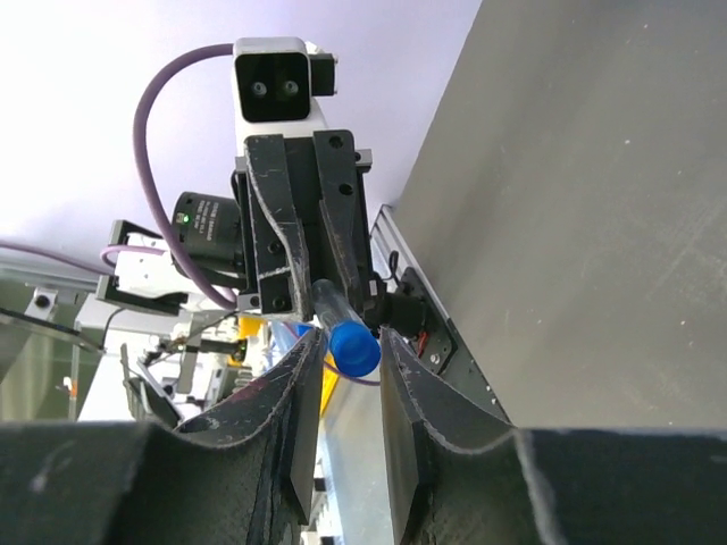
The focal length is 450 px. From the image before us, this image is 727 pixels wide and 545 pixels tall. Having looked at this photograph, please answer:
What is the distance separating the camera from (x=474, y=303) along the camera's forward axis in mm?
564

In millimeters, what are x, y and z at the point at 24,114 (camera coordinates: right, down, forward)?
(-522, -250, 678)

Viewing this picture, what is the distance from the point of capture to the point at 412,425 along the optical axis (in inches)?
2.87

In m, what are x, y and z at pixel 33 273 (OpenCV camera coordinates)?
(-0.594, -0.006, 0.792)

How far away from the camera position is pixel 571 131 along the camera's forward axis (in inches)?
17.97

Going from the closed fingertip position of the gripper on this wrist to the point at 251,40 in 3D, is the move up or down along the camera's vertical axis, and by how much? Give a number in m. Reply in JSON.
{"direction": "up", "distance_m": 0.154}

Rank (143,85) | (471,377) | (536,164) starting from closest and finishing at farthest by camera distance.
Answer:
1. (536,164)
2. (471,377)
3. (143,85)

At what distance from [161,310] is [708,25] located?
0.591 meters

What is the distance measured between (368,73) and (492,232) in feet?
1.220

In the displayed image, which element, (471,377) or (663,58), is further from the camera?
(471,377)

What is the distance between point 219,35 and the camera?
66.8cm

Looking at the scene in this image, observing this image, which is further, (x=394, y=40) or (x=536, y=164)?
(x=394, y=40)

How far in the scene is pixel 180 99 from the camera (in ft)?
2.306

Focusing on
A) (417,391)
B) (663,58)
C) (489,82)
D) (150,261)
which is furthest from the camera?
(489,82)

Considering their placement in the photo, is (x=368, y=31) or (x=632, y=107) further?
(x=368, y=31)

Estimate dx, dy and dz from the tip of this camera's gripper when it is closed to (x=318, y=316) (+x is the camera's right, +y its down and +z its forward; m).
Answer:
(-0.012, -0.006, 0.011)

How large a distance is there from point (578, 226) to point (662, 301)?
11.4 cm

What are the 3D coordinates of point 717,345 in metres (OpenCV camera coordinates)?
(0.240, 0.047, 0.298)

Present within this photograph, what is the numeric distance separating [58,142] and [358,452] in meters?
0.727

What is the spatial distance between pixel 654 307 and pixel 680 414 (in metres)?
0.081

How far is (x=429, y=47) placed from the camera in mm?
731

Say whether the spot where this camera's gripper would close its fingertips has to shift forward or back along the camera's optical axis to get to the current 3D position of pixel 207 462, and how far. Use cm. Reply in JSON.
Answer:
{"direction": "back", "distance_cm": 10.6}

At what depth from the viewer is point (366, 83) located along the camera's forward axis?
749mm

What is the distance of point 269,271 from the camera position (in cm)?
23.2

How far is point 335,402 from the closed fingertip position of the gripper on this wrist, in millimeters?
858

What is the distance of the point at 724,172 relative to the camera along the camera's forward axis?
31.3cm

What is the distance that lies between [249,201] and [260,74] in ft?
0.239
